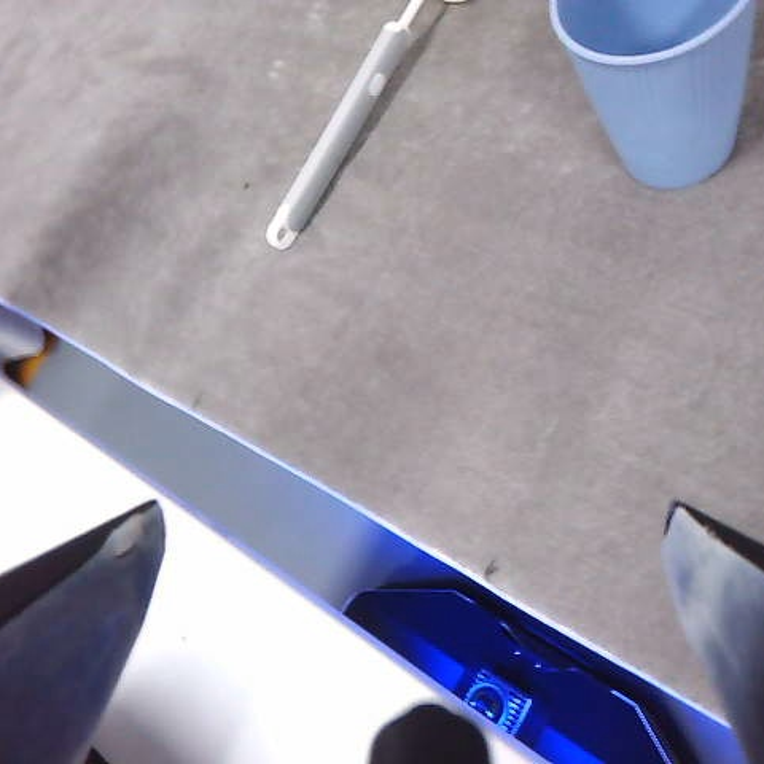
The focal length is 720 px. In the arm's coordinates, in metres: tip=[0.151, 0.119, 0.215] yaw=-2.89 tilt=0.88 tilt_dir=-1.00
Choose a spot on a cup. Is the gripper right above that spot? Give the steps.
Cup: at (662, 64)
Spot straight below the gripper: (588, 638)
Offset right in the picture ≈ 0.064 m
Offset up in the picture ≈ 0.193 m
Picture right, in the arm's axes = (cos(yaw), sin(yaw)) = (cos(-2.89), sin(-2.89)) = (-0.969, -0.249)
Picture up, in the arm's axes = (-sin(yaw), cos(yaw)) = (0.249, -0.969)
Move = offset right * picture right + offset up * picture up = 0.064 * (-0.969, -0.249) + 0.193 * (0.249, -0.969) = (-0.014, -0.203) m
New position = tip + move = (0.151, 0.119) + (-0.014, -0.203) = (0.137, -0.084) m
Length of the move = sqrt((-0.014)^2 + (-0.203)^2) = 0.203 m
Lined up (within 0.02 m)? 0.203 >= 0.02, so no
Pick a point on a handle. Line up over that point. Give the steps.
Handle: at (330, 152)
Spot straight below the gripper: (588, 638)
Offset right in the picture ≈ -0.131 m
Offset up in the picture ≈ 0.297 m
Picture right, in the arm's axes = (cos(yaw), sin(yaw)) = (cos(-2.89), sin(-2.89)) = (-0.969, -0.249)
Picture up, in the arm's axes = (-sin(yaw), cos(yaw)) = (0.249, -0.969)
Move = offset right * picture right + offset up * picture up = -0.131 * (-0.969, -0.249) + 0.297 * (0.249, -0.969) = (0.201, -0.255) m
New position = tip + move = (0.151, 0.119) + (0.201, -0.255) = (0.352, -0.136) m
Length of the move = sqrt(0.201^2 + (-0.255)^2) = 0.325 m
Lined up before the move (within 0.02 m)? 0.325 >= 0.02, so no
